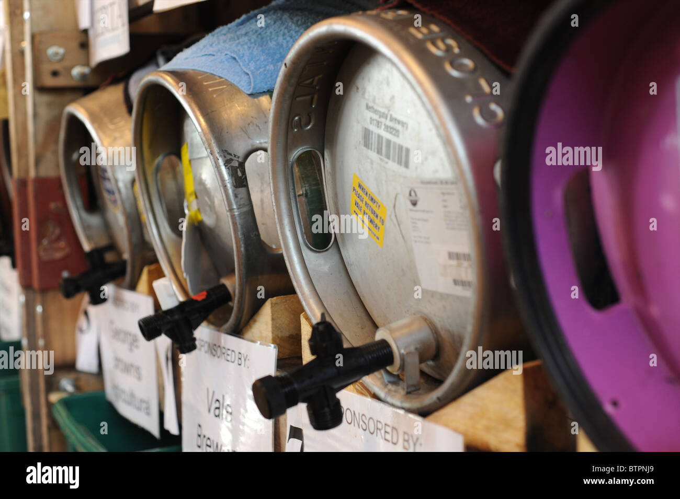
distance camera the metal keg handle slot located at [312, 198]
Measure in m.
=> ~1.130 m
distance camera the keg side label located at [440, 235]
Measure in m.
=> ~0.894 m
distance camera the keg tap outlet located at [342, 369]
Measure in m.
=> ~0.936 m
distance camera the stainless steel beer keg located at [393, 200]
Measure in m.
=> ~0.952 m
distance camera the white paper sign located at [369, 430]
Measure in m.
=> ~1.024 m
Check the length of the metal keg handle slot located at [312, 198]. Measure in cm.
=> ~10.6 cm
